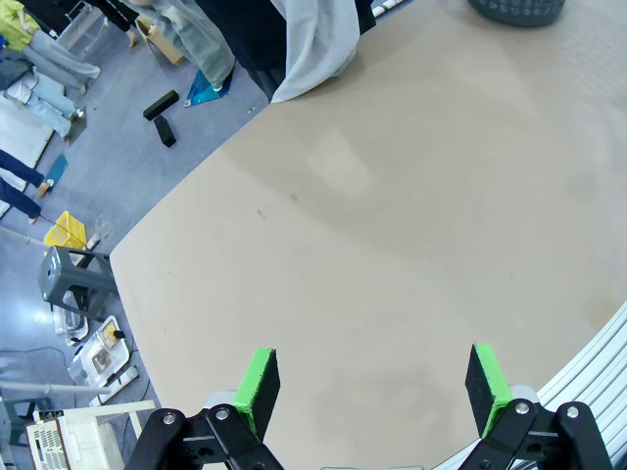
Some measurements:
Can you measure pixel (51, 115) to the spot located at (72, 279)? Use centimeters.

Approximately 185 cm

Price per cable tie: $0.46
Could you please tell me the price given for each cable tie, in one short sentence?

Each cable tie costs $0.46.

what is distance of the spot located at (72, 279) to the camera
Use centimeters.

Approximately 152 cm

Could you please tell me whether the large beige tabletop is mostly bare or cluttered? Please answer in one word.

Bare

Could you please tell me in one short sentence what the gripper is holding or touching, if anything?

The gripper is not holding anything.

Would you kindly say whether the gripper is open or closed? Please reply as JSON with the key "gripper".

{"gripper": "open"}

